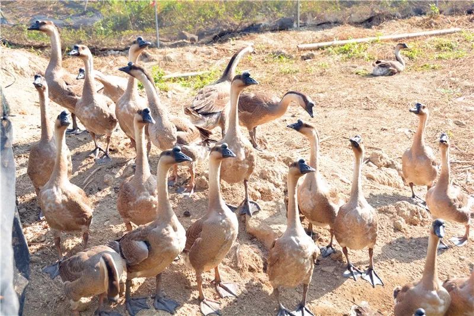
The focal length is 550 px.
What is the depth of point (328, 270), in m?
7.348
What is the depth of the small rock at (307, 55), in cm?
1516.4
